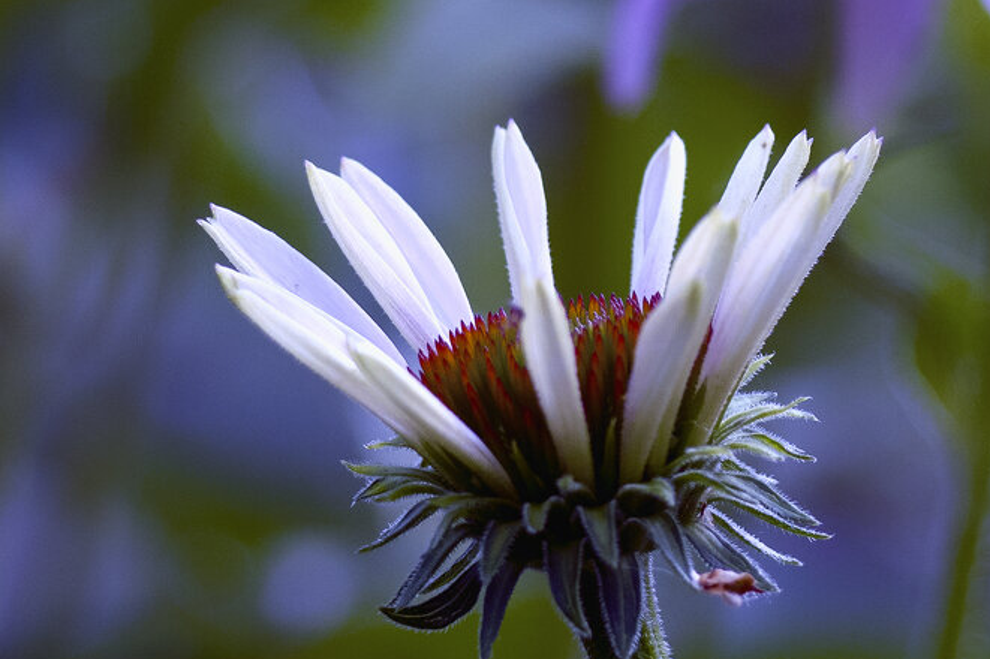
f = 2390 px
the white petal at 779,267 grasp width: 5 mm.
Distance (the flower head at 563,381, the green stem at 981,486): 123 mm.
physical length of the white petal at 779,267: 28 mm.
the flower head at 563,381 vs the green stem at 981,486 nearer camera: The flower head.
